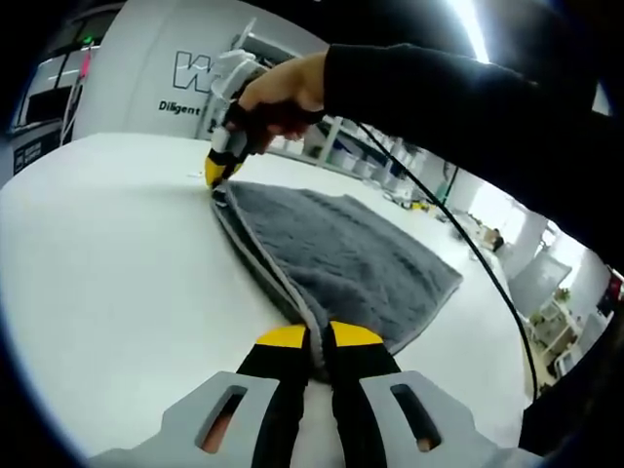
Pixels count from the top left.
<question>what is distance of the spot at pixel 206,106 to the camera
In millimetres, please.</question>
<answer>I'd say 1877 mm.</answer>
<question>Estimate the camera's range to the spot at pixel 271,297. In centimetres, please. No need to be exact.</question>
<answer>It's roughly 15 cm from the lens.</answer>
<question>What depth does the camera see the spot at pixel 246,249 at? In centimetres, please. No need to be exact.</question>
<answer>17 cm or so.</answer>
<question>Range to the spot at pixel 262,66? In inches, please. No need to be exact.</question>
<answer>Depth: 8 in.</answer>
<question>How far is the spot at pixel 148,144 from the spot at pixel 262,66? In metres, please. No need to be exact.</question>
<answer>Best guess: 0.51 m.</answer>
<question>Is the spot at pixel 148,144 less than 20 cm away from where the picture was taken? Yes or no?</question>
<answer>No.</answer>
